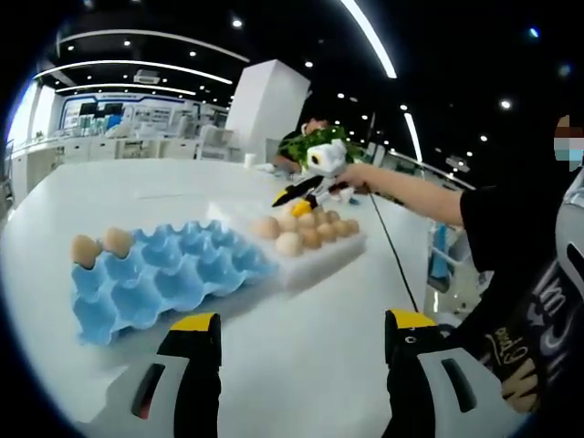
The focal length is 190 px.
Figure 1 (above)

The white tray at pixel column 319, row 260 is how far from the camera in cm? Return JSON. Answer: {"result_cm": 28.8}
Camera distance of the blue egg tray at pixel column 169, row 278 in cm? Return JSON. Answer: {"result_cm": 15.3}
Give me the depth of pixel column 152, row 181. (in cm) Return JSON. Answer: {"result_cm": 46.6}
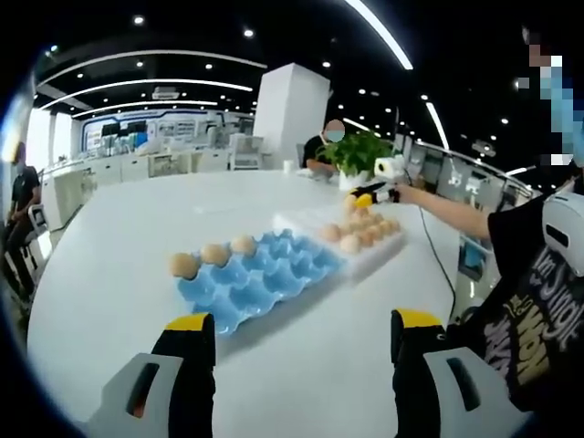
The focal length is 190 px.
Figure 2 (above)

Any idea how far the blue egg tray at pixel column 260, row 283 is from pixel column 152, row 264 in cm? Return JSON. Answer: {"result_cm": 20.2}
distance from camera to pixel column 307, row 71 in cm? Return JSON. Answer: {"result_cm": 287.3}
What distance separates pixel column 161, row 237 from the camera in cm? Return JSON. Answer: {"result_cm": 33.1}
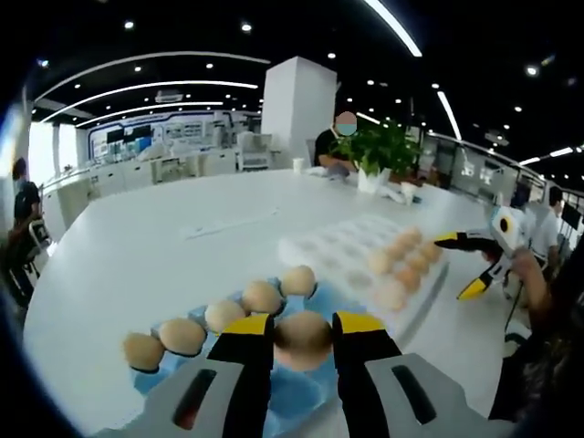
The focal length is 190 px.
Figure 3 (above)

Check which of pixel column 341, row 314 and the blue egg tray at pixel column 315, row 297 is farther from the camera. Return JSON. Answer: {"result": "blue egg tray at pixel column 315, row 297"}
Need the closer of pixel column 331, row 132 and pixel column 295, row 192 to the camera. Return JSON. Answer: {"result": "pixel column 295, row 192"}
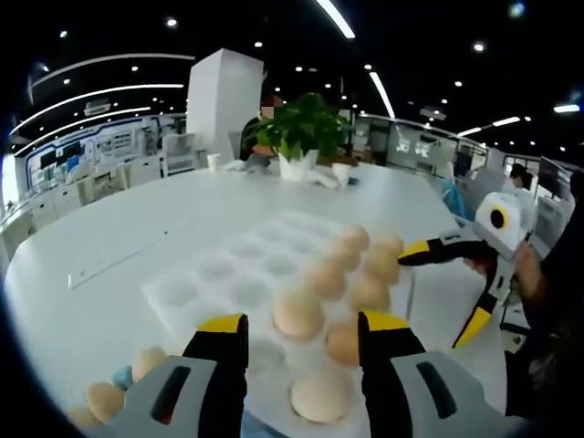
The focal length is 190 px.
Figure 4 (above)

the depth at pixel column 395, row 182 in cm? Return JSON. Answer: {"result_cm": 95.8}
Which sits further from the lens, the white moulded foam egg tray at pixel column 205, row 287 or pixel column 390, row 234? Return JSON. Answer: {"result": "pixel column 390, row 234"}
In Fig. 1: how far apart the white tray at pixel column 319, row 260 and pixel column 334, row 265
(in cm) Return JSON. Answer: {"result_cm": 5.1}
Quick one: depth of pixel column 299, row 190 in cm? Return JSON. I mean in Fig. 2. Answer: {"result_cm": 83.8}
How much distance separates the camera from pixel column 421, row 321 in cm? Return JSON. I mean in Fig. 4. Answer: {"result_cm": 17.7}
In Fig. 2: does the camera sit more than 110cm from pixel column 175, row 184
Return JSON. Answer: {"result": false}
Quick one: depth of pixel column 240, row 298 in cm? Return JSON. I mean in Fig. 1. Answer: {"result_cm": 20.4}
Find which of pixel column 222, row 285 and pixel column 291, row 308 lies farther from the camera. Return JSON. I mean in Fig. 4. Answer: {"result": "pixel column 222, row 285"}
